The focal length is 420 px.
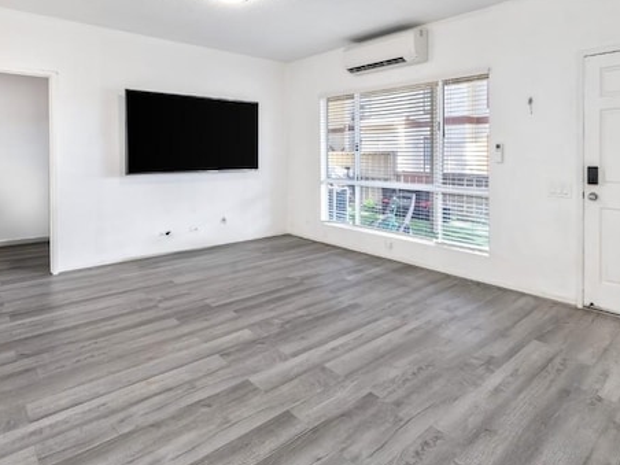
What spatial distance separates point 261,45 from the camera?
550 cm

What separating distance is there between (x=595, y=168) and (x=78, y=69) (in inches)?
207

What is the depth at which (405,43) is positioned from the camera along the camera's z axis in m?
4.42

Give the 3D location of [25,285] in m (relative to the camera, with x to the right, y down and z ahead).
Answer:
(-2.81, 0.52, 4.44)

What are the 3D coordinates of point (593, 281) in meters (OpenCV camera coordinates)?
(2.38, 0.41, 3.42)

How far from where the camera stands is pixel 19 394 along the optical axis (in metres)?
2.45

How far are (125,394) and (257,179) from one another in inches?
172

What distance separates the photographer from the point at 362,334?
3.09 meters

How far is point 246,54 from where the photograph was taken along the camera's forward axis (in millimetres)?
5973

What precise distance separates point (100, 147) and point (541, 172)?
473cm

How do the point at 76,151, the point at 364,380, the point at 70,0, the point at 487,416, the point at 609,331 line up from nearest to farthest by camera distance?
the point at 487,416 < the point at 364,380 < the point at 609,331 < the point at 70,0 < the point at 76,151

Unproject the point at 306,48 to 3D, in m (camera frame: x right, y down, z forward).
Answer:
(-0.03, -2.46, 5.58)

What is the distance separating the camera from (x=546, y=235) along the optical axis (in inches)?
146

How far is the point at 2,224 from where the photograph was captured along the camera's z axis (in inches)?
253

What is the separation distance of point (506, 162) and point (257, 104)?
3.68m

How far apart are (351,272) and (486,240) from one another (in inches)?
57.5

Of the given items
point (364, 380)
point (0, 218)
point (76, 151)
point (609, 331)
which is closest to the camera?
point (364, 380)

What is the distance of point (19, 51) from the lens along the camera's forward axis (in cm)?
446

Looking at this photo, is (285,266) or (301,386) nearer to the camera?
(301,386)

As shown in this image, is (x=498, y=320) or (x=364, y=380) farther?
(x=498, y=320)

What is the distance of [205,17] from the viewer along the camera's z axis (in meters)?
4.42

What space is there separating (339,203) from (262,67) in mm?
2321
